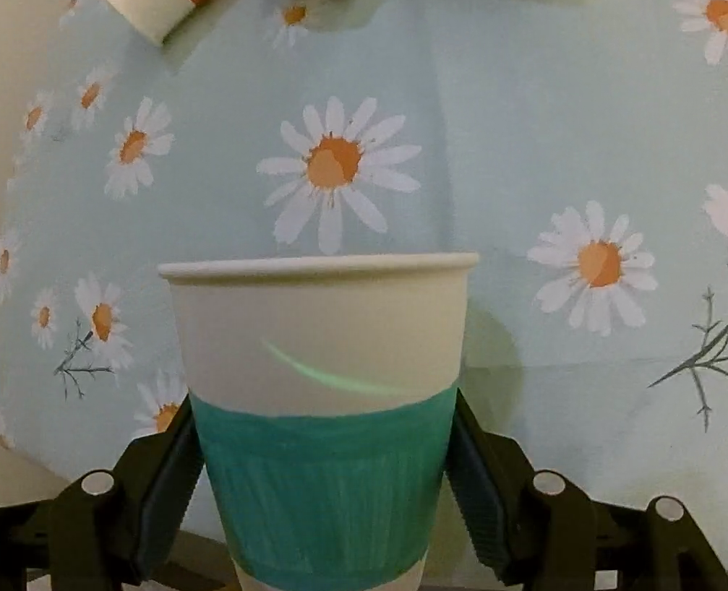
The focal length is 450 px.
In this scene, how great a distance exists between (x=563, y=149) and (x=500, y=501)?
111 mm

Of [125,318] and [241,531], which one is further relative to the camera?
[125,318]

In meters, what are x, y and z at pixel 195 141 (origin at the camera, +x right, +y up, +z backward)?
(-0.081, 0.076, -0.198)

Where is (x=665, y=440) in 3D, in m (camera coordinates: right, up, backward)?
(0.093, -0.043, -0.107)

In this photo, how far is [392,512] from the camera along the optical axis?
0.08m

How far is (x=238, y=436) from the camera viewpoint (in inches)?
3.05

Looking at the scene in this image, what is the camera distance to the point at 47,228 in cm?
25.0

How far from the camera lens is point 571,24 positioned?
134mm

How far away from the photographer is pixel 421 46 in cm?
15.7

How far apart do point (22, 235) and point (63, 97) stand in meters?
0.12

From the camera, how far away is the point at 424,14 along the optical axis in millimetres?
158

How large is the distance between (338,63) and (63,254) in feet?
0.67

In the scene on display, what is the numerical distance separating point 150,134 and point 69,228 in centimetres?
8.6

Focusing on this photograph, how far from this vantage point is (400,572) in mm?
90

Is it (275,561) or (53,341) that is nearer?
(275,561)

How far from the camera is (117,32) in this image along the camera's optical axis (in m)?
0.26

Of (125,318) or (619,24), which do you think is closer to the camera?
(619,24)
